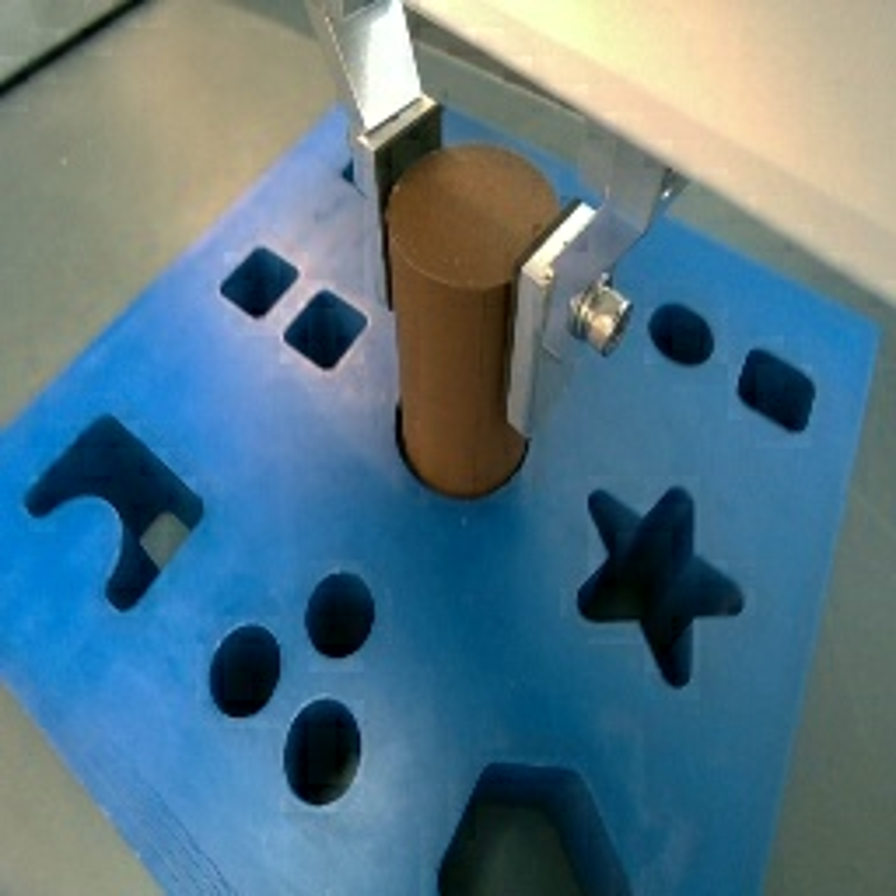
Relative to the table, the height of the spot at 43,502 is 45 mm.
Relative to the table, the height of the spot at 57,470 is 48 mm.
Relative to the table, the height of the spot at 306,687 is 51 mm.
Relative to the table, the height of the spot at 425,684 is 51 mm.
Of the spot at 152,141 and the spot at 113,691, the spot at 113,691 is higher.
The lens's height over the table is 191 mm.
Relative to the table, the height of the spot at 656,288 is 51 mm.
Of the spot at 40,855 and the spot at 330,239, the spot at 330,239 is higher.
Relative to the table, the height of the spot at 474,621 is 51 mm.
